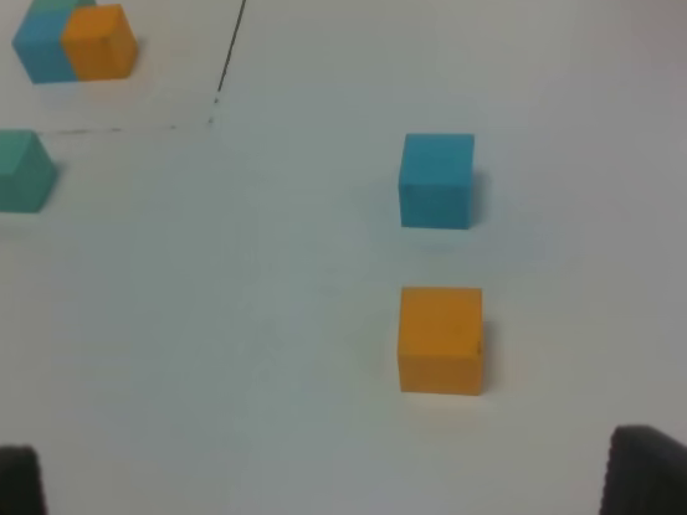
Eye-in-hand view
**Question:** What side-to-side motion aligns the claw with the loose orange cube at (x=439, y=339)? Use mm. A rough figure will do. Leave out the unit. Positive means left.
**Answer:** -68

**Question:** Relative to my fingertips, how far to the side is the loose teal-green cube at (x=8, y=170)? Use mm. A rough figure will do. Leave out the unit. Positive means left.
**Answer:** 175

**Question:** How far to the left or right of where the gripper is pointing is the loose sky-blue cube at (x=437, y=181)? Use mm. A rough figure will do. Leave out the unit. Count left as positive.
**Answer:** -78

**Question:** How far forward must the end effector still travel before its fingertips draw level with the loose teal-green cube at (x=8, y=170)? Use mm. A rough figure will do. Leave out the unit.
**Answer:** 357

